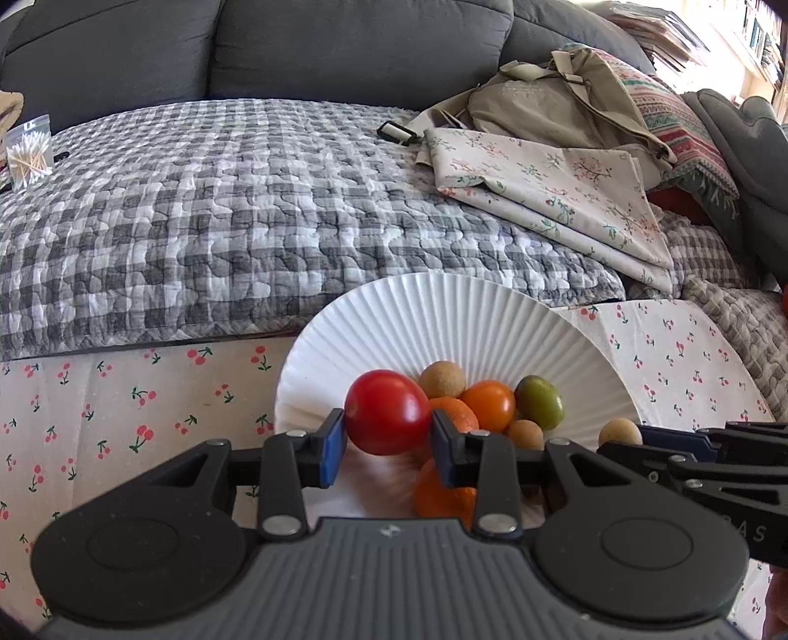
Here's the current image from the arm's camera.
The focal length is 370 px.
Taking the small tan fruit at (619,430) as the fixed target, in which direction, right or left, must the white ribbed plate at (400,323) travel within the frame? right
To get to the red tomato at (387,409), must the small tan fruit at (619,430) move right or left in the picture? left
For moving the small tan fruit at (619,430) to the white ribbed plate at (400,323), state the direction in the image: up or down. up
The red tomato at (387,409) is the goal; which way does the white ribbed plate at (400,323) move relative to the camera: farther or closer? closer
